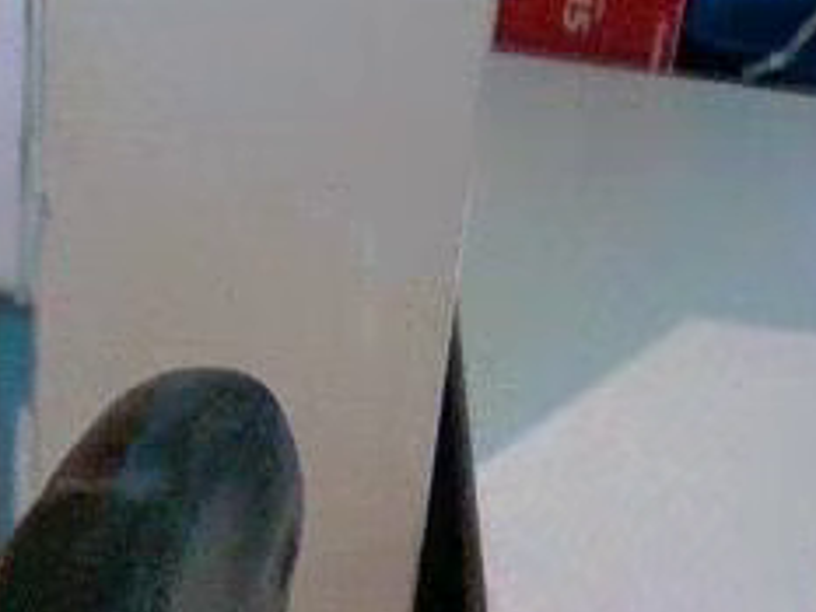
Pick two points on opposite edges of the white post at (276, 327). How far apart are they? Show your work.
Actual size ~ 8.6 cm
Opposite edges: (37, 318), (450, 335)
Size in the image = sqrt((450 - 37)**2 + (335 - 318)**2) = 413 px
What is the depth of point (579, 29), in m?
0.88
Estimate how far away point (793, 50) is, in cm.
98.0
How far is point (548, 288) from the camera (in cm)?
50.3
